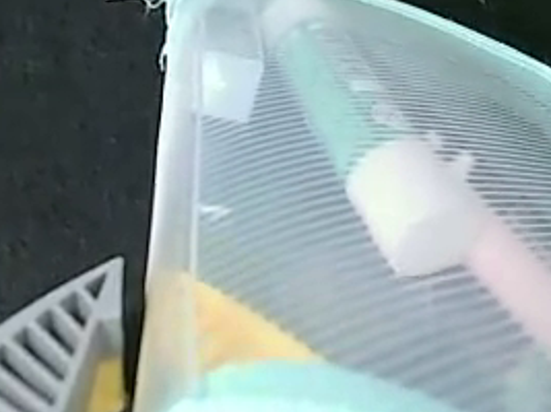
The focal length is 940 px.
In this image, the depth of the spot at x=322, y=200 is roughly 0.186 meters.
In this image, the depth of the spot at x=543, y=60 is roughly 0.280 meters.
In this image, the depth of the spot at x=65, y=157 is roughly 0.268 meters.
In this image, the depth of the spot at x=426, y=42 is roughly 0.245 meters.
